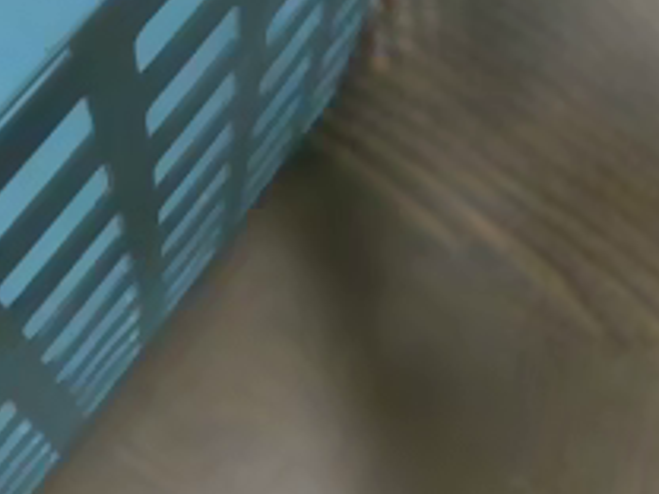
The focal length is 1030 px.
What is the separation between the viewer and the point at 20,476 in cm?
29.1

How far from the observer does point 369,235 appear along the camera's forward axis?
37.7 centimetres

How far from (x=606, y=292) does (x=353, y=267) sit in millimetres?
94

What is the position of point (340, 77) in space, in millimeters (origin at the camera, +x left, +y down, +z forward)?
(-6, -63, 395)

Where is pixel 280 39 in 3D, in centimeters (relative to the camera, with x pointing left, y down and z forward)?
(1.0, -4.6, 23.8)

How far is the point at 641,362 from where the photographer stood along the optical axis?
366 mm

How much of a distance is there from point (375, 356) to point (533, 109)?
4.64 inches

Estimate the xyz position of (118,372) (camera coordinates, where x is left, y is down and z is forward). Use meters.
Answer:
(0.061, 0.038, 0.322)

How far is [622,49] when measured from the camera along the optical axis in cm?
41.1

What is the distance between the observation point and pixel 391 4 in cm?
41.0

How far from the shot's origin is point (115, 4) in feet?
0.47

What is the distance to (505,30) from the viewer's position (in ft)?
1.35

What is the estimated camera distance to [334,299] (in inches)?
14.49

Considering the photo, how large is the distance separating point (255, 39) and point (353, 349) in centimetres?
16.6

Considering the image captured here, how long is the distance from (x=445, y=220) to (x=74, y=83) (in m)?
0.25

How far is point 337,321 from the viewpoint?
36.5cm

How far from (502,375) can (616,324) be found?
0.05 meters

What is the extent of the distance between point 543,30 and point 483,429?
16.4 centimetres
